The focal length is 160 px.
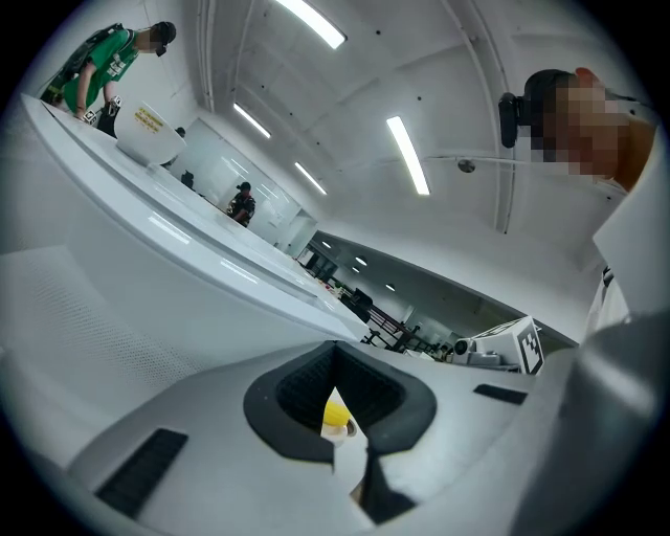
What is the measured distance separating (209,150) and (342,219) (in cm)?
459.7

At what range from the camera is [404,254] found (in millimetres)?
3291

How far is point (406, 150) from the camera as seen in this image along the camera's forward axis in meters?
1.60

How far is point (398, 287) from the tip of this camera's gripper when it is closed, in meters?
6.03

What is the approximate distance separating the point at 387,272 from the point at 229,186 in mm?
5855

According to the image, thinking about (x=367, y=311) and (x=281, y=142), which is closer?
(x=367, y=311)

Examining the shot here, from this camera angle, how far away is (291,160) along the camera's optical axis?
439.2 cm

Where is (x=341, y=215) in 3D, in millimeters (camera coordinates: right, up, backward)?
(262, 1613, -5047)

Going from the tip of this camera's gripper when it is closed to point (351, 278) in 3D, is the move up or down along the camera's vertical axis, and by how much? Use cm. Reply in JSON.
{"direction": "down", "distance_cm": 50.9}

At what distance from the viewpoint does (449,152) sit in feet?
6.14

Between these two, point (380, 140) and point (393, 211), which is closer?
point (380, 140)

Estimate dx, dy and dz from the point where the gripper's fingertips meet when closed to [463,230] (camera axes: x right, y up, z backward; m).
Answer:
(2.594, 0.724, -2.511)

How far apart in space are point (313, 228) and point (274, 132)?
3387mm

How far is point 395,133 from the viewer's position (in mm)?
1480

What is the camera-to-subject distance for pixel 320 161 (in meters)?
4.43

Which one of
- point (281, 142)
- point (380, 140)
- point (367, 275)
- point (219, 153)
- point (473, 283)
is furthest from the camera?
point (367, 275)

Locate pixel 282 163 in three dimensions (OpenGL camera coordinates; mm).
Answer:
(-1624, 3161, -4351)

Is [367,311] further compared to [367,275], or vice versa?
[367,275]

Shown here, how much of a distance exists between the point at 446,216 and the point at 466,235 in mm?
623

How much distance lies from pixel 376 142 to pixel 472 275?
10.488 ft

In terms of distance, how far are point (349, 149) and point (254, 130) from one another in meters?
3.03

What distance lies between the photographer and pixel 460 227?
2.68 meters

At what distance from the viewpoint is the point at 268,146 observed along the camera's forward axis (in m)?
3.99

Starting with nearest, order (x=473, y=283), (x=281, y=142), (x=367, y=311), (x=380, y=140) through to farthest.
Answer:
(x=367, y=311) < (x=473, y=283) < (x=380, y=140) < (x=281, y=142)

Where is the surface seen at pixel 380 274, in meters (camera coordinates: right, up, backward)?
(1.697, -0.390, -5.589)

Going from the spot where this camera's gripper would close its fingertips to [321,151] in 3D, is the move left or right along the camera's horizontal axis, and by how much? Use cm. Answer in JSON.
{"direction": "left", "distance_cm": 35.1}

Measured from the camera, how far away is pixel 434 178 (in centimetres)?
249.0
